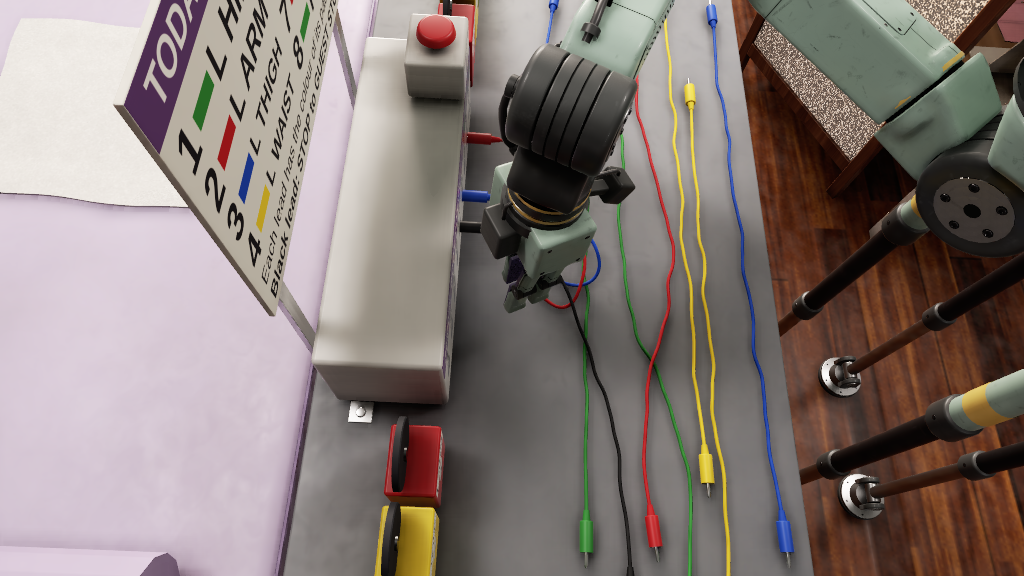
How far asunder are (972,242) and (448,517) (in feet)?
1.817

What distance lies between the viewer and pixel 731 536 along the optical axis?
644 mm

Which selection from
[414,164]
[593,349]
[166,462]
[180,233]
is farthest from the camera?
[180,233]

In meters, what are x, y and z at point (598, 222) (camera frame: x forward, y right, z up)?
(0.785, 0.102, 0.077)

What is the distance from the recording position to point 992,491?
149.4 centimetres

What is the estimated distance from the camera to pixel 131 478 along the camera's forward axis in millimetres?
820

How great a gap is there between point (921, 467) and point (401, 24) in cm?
145.5

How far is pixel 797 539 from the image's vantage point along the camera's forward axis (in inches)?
25.42

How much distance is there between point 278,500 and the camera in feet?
2.694

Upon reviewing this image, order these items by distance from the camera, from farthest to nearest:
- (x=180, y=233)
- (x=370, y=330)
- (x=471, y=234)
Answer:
(x=180, y=233)
(x=471, y=234)
(x=370, y=330)

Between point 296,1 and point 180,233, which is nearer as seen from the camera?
point 296,1

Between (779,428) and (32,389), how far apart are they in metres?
0.914

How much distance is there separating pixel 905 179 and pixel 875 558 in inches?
40.39

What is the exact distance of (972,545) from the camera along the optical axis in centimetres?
144.3

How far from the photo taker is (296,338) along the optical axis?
0.907 meters

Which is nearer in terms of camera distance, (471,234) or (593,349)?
(593,349)

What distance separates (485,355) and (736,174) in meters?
0.390

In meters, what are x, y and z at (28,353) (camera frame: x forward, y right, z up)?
(0.880, -0.640, -0.087)

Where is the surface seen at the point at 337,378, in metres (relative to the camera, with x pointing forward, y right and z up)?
(0.609, -0.160, -0.083)

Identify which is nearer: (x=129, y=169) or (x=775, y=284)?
(x=129, y=169)

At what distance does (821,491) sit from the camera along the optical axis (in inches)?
58.11

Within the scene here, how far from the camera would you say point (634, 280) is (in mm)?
756

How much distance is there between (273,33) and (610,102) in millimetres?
245
